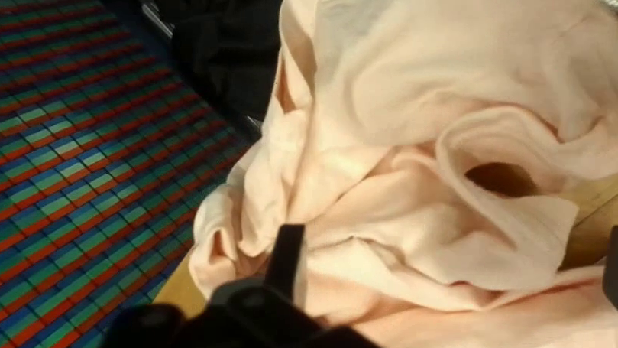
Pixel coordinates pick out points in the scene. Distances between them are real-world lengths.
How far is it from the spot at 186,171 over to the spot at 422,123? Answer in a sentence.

It comes to 89.2 centimetres.

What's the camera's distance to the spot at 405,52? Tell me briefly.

23.5 centimetres from the camera.

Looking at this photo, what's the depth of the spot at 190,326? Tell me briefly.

Looks like 11.4 centimetres.

